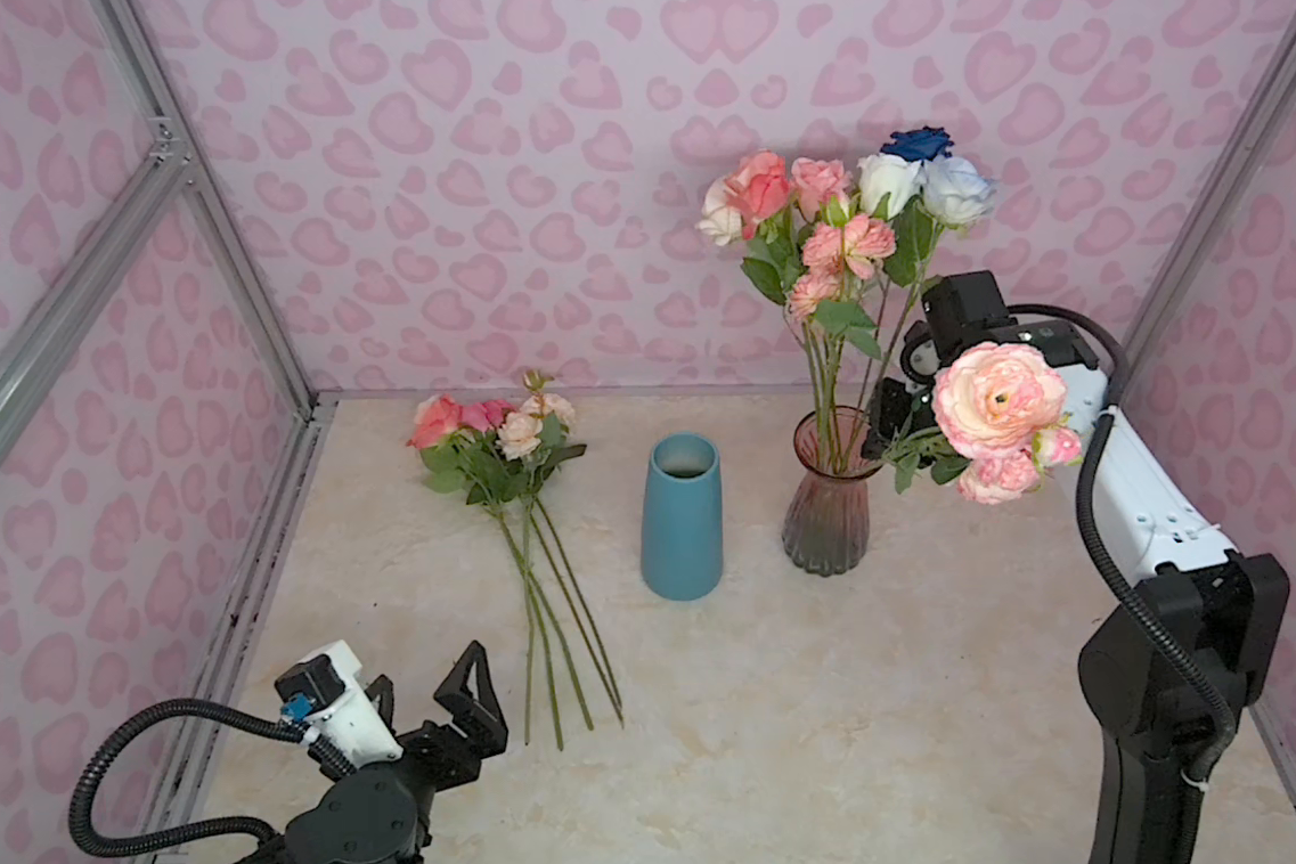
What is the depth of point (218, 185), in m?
1.001
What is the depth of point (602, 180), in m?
1.021
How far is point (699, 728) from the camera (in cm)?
91.7
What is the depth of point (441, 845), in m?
0.842
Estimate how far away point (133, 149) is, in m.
0.903
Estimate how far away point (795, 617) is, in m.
1.003
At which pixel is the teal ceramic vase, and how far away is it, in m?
(682, 526), 0.933 m
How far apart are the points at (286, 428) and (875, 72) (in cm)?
92.8
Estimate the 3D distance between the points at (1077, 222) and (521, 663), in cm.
85.7
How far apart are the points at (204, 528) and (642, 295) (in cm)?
62.3
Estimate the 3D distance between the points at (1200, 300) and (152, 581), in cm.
130.0
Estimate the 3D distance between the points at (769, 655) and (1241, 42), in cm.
82.3
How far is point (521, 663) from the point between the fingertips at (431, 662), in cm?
25.7
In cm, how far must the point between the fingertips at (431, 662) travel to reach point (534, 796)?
25.8
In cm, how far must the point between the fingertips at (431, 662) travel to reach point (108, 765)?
26.8
